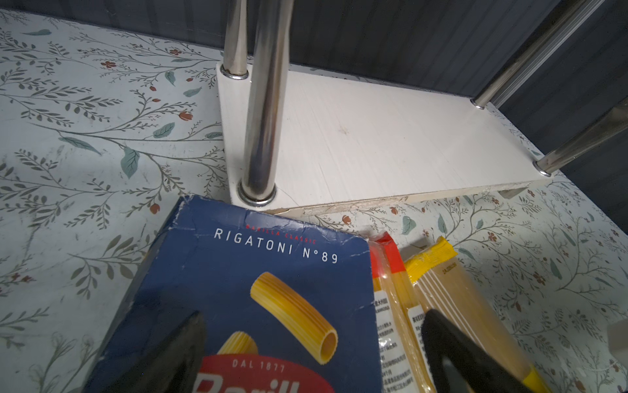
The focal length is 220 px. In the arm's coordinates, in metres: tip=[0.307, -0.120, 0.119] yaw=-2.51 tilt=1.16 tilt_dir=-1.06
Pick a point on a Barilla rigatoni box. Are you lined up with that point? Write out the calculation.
Barilla rigatoni box: pixel (271, 272)
Spot straight below the gripper: (292, 340)
Offset right in the picture ≈ -0.015 m
Offset up in the picture ≈ 0.035 m
Picture right, in the arm's axes = (cos(yaw), sin(yaw)) = (cos(-2.51), sin(-2.51)) = (-0.807, -0.590)
Picture up, in the arm's axes = (-sin(yaw), cos(yaw)) = (0.590, -0.807)
Move = offset right × picture right + offset up × picture up = -0.015 × (-0.807, -0.590) + 0.035 × (0.590, -0.807) = (0.033, -0.019) m
Target = tip + move = (0.307, -0.120) + (0.033, -0.019) = (0.340, -0.139) m
Length of the move = √(0.033² + (-0.019)²) = 0.038 m
Lined up (within 0.02 m)? 0.038 ≥ 0.02, so no
